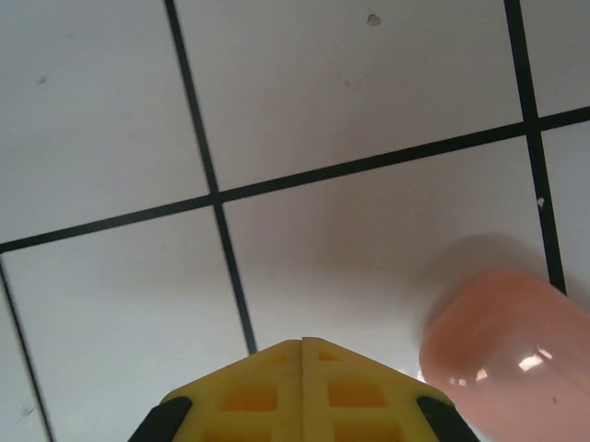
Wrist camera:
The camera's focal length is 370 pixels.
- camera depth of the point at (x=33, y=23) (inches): 5.1
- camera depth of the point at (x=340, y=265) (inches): 4.7
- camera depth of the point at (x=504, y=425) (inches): 3.9
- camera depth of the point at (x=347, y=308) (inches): 4.8
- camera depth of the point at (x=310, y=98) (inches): 4.5
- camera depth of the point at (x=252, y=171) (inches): 4.8
